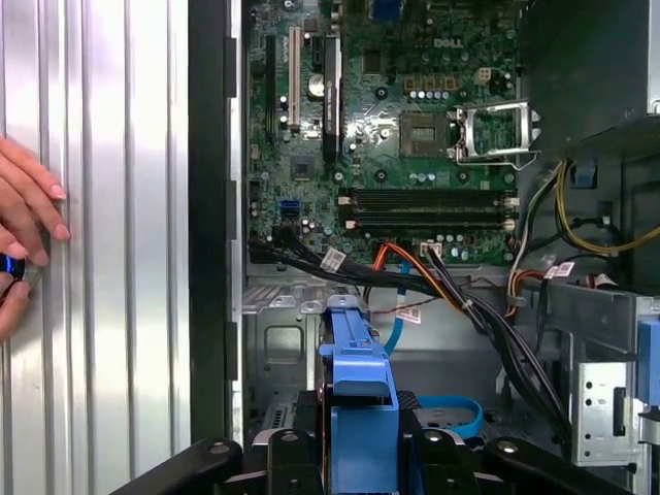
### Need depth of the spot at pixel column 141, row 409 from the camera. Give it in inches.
15.5 in

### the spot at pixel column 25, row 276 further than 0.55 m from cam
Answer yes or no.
no

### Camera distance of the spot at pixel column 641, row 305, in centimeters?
23.5 cm

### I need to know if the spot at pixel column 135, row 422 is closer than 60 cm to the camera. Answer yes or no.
yes

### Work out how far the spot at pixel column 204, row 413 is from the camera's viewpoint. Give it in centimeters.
21.7 cm

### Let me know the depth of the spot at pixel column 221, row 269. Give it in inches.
8.5 in

